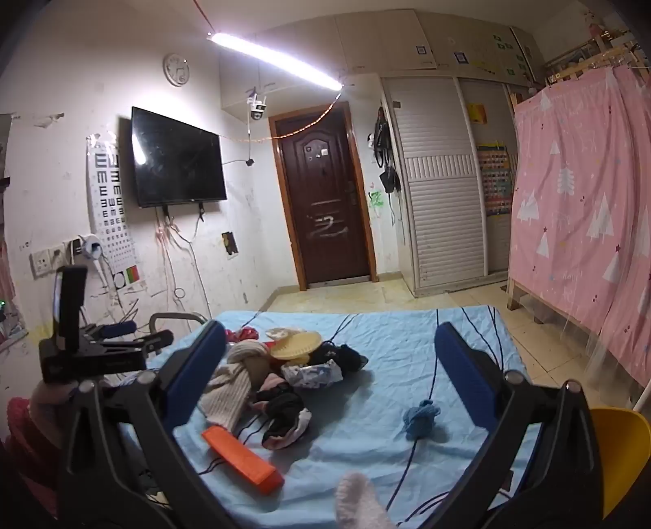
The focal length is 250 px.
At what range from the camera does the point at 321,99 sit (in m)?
2.23

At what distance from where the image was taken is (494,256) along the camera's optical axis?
205.8 cm

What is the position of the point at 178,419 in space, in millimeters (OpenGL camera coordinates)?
(-53, -56, -61)

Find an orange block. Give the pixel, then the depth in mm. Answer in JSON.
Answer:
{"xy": [241, 453], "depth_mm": 155}

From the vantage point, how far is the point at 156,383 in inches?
2.37

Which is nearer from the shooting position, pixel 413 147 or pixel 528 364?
pixel 528 364

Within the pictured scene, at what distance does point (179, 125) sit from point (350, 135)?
5.812 ft

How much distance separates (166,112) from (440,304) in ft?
8.26

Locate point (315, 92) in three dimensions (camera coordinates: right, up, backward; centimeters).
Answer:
(-14.0, 158.7, -205.5)

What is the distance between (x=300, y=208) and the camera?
278.0 centimetres

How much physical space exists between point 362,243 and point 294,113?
1668 mm

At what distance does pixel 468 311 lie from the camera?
374 millimetres

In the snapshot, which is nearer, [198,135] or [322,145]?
[198,135]

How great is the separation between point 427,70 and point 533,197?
1431mm

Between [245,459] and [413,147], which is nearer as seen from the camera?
[245,459]

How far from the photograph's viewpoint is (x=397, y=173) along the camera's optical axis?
1987mm

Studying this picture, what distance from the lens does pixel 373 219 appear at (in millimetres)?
2672

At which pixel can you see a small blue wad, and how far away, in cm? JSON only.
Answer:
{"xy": [421, 417], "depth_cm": 17.6}

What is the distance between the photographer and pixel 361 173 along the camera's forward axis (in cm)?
255.3
